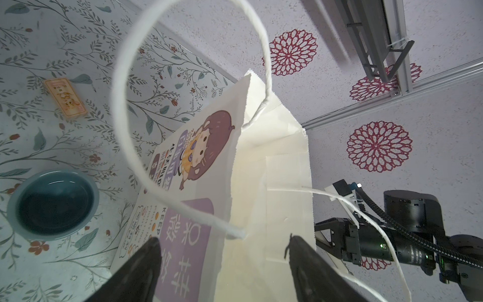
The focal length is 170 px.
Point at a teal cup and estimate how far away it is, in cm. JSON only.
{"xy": [52, 204], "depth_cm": 23.6}
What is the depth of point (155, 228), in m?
0.188
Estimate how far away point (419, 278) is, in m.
0.550
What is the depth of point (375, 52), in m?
0.373
